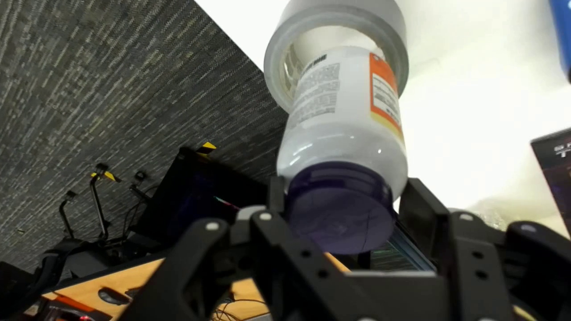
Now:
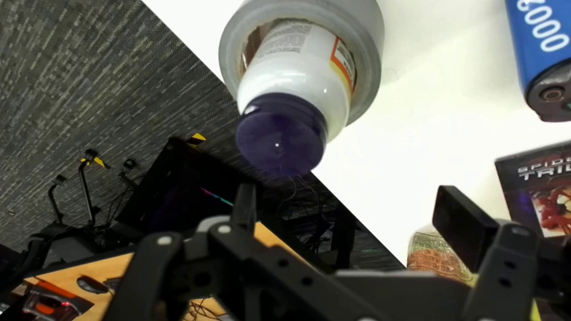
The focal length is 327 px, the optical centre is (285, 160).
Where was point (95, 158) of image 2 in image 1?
[106, 172]
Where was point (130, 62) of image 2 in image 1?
[141, 75]
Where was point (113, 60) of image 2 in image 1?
[124, 74]
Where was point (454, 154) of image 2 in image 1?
[491, 138]
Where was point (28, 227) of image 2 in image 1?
[37, 245]
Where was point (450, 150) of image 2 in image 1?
[487, 134]
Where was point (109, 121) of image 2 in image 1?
[119, 135]
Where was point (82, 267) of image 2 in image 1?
[103, 279]
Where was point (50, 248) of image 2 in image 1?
[65, 263]
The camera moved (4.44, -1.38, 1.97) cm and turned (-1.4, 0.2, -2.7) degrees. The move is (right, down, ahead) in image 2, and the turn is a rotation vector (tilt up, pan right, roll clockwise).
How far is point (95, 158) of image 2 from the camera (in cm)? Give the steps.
Same point in image 1: (106, 172)
Lens distortion: small
With the camera's turn undone = (106, 172) rotated by (1.4, -0.2, 2.7) degrees = (104, 156)
Parallax in x = 104 - 95 = 9 px, too small to triangulate
Depth by eye: about 198.1 cm
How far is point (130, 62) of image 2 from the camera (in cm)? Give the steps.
Same point in image 1: (141, 75)
Lens distortion: small
With the camera's turn undone = (141, 75) rotated by (1.4, -0.2, 2.7) degrees = (143, 59)
Parallax in x = 143 - 130 = 13 px
Pixels from centre = 143 - 285 = -142 px
Depth = (focal length * move right - pixels from centre * move ahead) / parallax = (327 * 4.44 - (-142) * 1.97) / 13 = (1451.88 - (-279.74)) / 13 = 1731.62 / 13 = 133.2 cm
